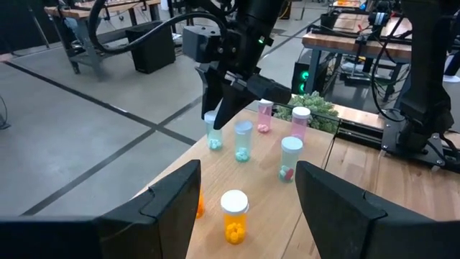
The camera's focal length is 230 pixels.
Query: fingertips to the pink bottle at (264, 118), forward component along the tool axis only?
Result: around 0.298 metres
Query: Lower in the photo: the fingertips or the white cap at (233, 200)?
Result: the white cap at (233, 200)
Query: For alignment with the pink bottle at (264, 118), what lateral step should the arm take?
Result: 0.046 metres to the right
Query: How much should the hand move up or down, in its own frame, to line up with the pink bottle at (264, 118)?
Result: 0.063 metres down
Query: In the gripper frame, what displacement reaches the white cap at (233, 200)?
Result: 0.008 metres to the left, 0.085 metres down and 0.094 metres forward
